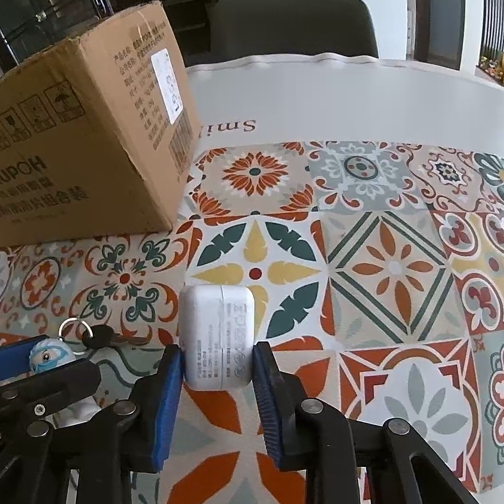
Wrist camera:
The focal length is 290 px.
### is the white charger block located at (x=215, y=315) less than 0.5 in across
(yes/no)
No

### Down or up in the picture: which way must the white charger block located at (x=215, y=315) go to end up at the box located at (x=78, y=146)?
Up

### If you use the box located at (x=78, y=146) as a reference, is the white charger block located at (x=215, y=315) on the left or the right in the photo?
Right

